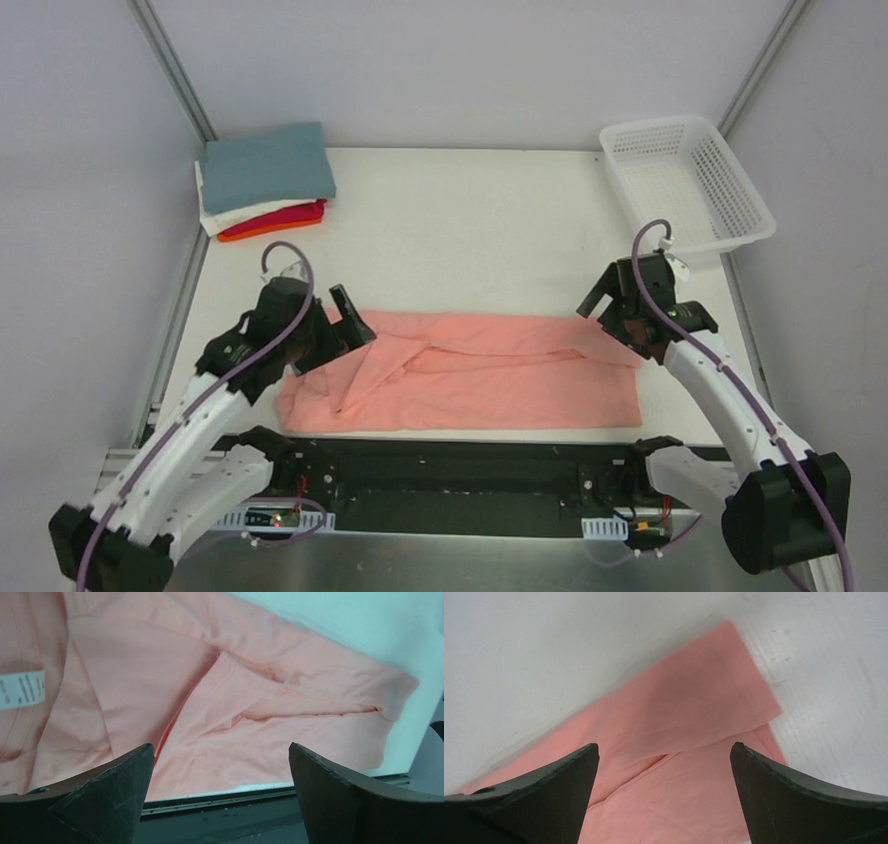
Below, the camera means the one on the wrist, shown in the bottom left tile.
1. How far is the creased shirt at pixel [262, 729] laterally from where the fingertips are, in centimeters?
Just about 5.9 cm right.
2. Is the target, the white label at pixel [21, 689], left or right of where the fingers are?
Left, judging by the image.
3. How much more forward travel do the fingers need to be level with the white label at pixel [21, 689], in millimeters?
About 47 mm along the axis.
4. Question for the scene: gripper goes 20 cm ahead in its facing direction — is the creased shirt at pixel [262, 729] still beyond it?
Nope
